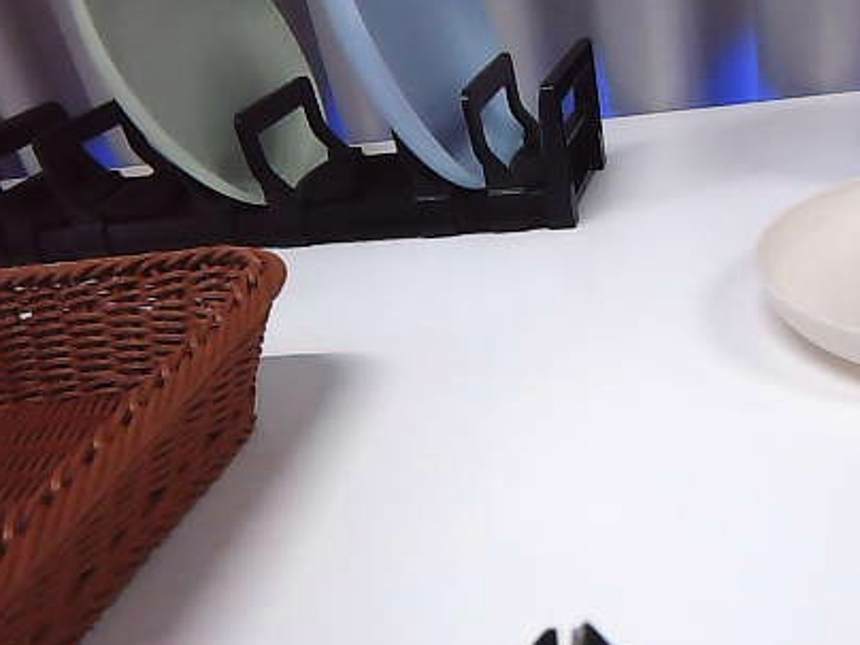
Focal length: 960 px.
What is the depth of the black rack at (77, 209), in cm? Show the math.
Real span ≈ 9.8 cm
Edge pixels: (271, 93), (289, 245)
Span in pixels = √((289 − 271)² + (245 − 93)²) = 153 px
Distance = focal length × real span / span in pixels = 960 × 9.8 / 153 = 61.5 cm
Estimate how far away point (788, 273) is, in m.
0.440
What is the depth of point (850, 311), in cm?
42.1
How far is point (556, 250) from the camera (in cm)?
54.5
